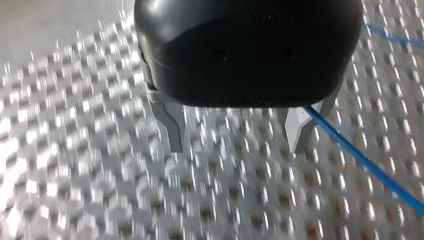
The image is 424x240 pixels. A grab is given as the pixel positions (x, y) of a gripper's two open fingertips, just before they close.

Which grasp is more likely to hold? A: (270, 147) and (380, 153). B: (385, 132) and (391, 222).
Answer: A

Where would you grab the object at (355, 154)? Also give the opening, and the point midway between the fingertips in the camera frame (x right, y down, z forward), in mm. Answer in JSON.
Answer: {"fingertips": [[328, 195], [334, 107]], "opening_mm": 57, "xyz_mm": [64, 10, 167]}

